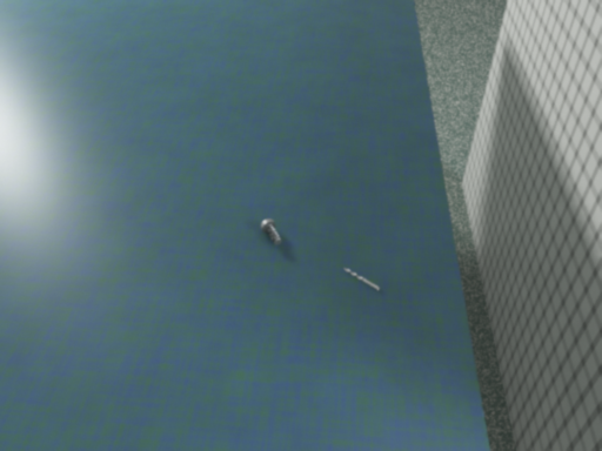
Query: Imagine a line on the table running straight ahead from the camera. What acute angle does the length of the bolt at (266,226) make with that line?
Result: 24°
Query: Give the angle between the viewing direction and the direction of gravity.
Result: 47°
